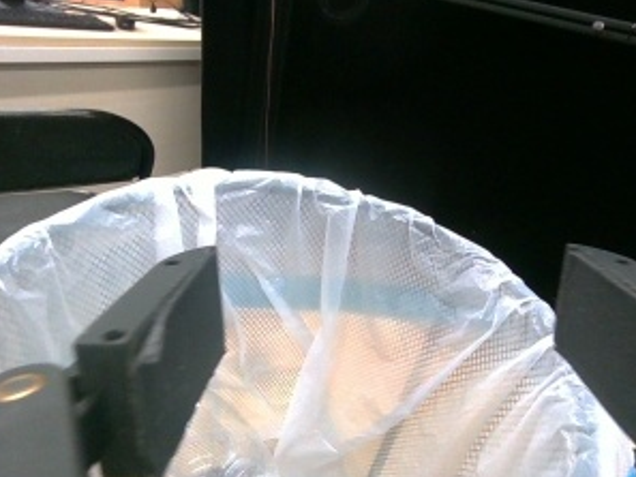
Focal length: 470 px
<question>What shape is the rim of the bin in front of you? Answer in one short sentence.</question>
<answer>The rim of the bin is round.</answer>
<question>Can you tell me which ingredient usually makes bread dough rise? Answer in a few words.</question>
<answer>Usually yeast.</answer>
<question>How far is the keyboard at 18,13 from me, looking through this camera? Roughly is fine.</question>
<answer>1.35 meters</answer>
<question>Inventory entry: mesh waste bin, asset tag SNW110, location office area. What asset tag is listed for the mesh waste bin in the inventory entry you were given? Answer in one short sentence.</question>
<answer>The asset tag is SNW110.</answer>
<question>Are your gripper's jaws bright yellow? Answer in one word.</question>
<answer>No</answer>
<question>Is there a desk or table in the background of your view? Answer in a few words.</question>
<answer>Yes, at the upper left.</answer>
